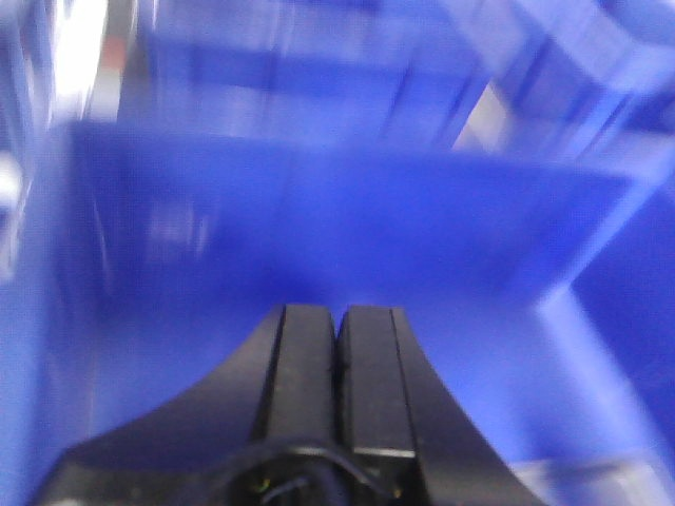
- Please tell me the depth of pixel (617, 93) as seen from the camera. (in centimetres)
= 59.1
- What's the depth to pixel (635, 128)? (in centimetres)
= 64.3
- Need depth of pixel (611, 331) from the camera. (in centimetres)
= 48.2
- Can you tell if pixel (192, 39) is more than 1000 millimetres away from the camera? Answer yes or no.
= no
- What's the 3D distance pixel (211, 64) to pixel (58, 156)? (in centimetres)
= 24.9
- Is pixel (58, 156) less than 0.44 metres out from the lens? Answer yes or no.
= yes
